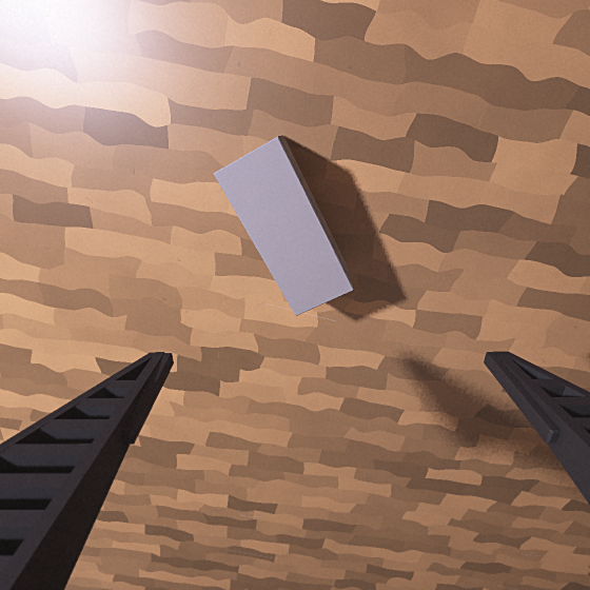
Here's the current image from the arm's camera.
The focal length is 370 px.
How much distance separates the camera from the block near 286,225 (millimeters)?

The depth is 166 millimetres.

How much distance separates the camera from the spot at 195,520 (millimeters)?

The depth is 313 millimetres.

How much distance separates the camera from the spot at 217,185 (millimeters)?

The depth is 200 millimetres.

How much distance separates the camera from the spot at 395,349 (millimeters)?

The depth is 239 millimetres.

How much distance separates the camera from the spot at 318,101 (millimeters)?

The depth is 182 millimetres.

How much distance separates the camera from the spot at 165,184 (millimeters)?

The depth is 200 millimetres.

